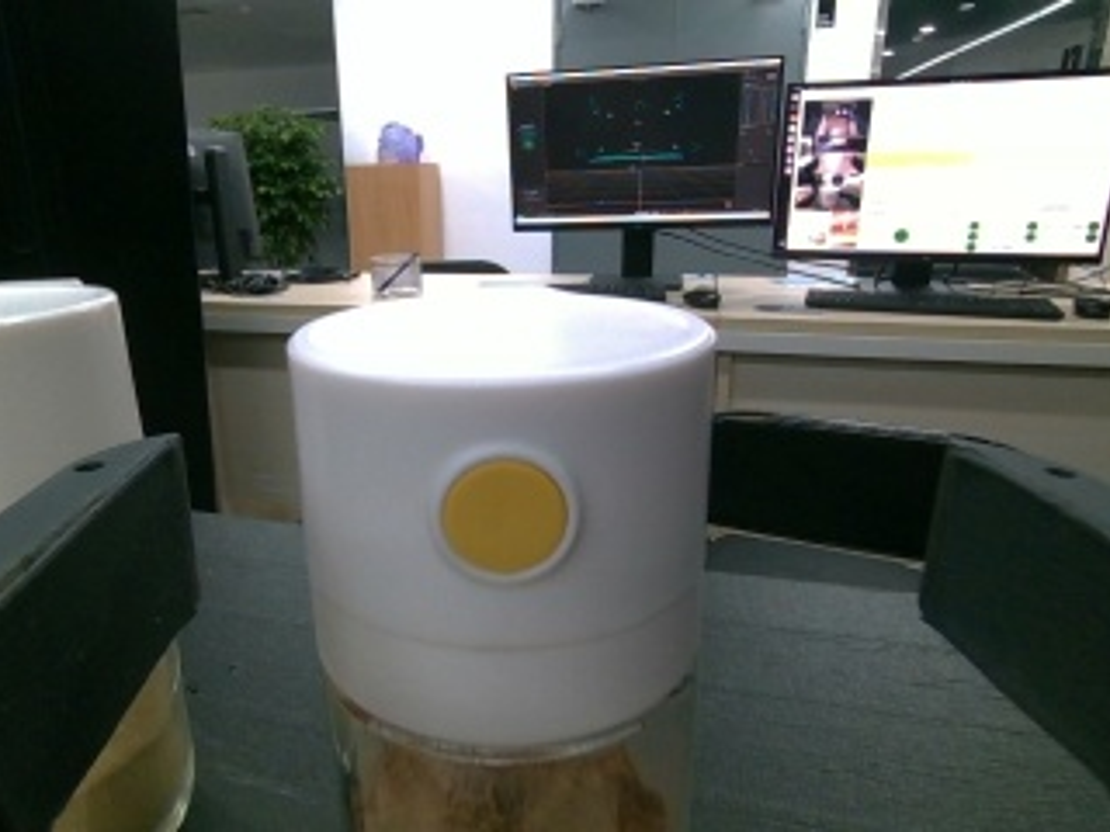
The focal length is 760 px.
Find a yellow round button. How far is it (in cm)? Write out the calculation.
Position in the image: (508, 511)
Edges: (442, 516), (567, 516)
Span in pixels = 567 - 442 = 125 px
Physical span: about 1.4 cm
Distance = focal length * physical span / span in pixels = 760 * 1.4 / 125 = 8.5 cm
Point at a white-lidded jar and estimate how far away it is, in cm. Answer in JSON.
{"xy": [508, 407], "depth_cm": 8.0}
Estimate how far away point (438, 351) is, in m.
0.089
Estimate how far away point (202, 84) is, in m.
5.272
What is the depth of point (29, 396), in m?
0.127
